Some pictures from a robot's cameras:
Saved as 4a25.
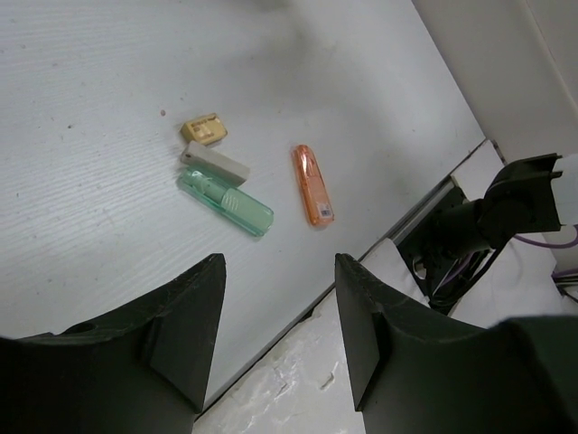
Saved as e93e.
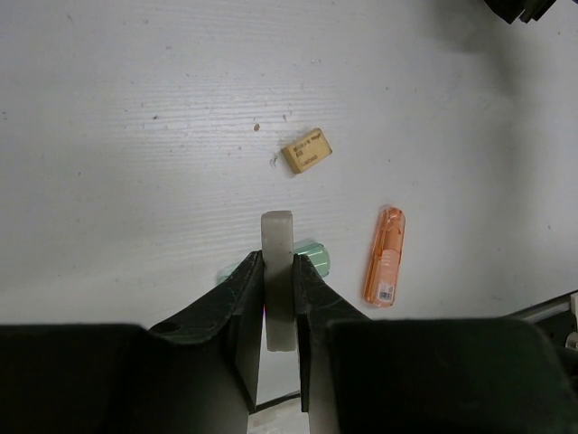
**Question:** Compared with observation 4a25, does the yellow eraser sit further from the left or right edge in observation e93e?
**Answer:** left

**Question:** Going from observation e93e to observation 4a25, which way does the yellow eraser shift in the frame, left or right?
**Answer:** left

